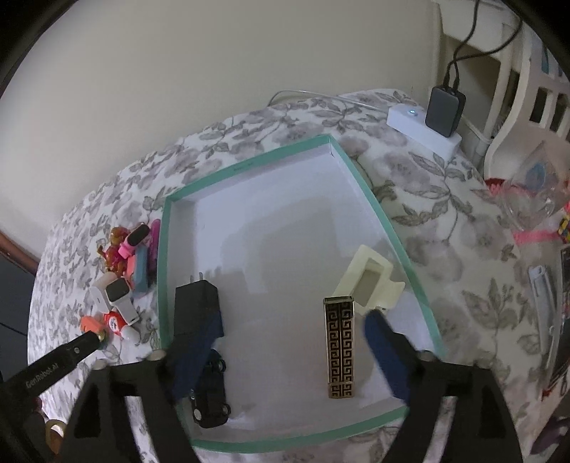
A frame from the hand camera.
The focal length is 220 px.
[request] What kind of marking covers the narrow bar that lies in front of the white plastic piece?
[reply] The bar is covered with a repeating pattern of small gold and black shapes.
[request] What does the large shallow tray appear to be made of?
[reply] It appears to be plastic.
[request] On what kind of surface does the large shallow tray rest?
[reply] The tray rests on a flat surface with a grey and white marbled pattern.
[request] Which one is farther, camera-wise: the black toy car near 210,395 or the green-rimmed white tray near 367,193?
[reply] The green-rimmed white tray.
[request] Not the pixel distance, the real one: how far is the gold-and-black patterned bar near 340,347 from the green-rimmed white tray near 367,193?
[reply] 5.6 inches.
